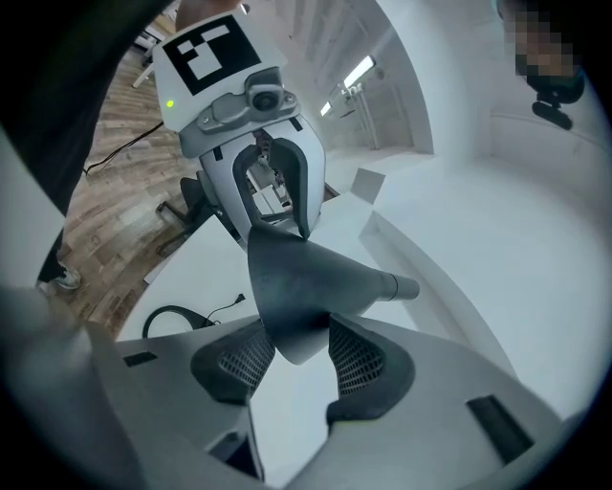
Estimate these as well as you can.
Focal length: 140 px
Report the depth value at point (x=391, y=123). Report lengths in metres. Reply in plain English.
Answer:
Point (x=391, y=123) lies at roughly 2.00 m from the camera.
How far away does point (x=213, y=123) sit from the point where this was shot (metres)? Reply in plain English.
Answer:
The distance between the lens and point (x=213, y=123) is 0.08 m.
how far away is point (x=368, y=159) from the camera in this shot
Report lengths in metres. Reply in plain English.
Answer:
From the lens, point (x=368, y=159) is about 2.07 m away.
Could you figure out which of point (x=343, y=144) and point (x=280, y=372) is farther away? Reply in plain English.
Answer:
Between point (x=343, y=144) and point (x=280, y=372), the object deeper in the scene is point (x=343, y=144).
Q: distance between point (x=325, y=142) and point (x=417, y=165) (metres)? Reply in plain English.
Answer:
In the real scene, point (x=325, y=142) and point (x=417, y=165) are separated by 5.62 m, point to point.
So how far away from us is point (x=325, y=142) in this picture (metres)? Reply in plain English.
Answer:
The camera is separated from point (x=325, y=142) by 5.08 m.
